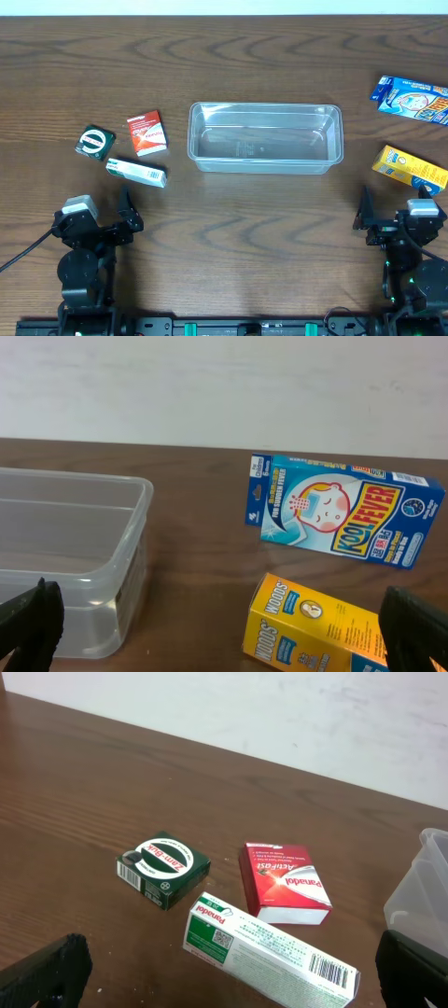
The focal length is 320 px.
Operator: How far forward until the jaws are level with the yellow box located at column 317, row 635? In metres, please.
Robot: 0.083
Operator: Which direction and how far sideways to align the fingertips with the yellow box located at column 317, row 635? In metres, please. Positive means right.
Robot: +0.065
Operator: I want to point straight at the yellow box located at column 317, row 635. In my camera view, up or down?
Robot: down
